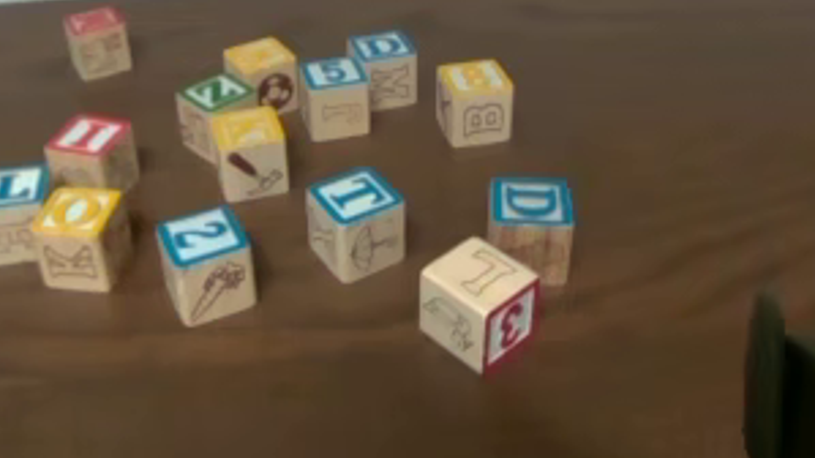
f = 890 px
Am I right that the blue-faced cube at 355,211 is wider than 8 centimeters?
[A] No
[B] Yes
A
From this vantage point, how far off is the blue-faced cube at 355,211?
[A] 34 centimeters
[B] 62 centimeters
A
